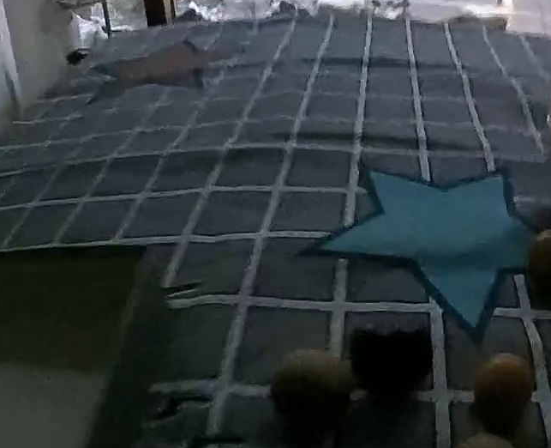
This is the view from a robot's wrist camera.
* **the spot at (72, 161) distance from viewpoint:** 0.35 metres
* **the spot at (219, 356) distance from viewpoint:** 0.20 metres
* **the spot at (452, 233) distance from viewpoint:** 0.24 metres
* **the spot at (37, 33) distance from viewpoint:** 1.56 metres
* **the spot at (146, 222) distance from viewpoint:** 0.27 metres
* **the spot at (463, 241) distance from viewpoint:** 0.24 metres
